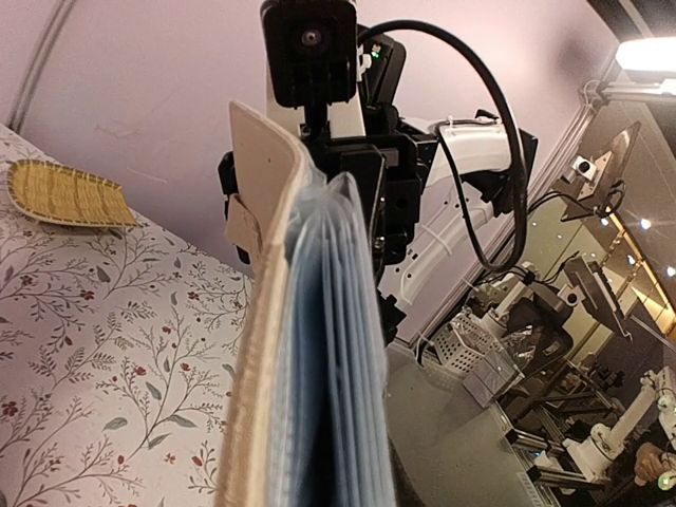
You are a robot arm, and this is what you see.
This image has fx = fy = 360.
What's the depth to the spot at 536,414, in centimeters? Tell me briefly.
The camera sees the spot at 536,414 at a depth of 298.1 cm.
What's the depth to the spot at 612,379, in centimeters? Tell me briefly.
The camera sees the spot at 612,379 at a depth of 257.4 cm.
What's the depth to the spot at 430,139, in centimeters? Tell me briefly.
The camera sees the spot at 430,139 at a depth of 29.0 cm.
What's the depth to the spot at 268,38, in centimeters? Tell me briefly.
The camera sees the spot at 268,38 at a depth of 11.7 cm.
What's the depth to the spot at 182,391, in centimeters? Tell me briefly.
The camera sees the spot at 182,391 at a depth of 32.5 cm.
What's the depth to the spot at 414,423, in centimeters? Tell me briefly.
The camera sees the spot at 414,423 at a depth of 52.7 cm.
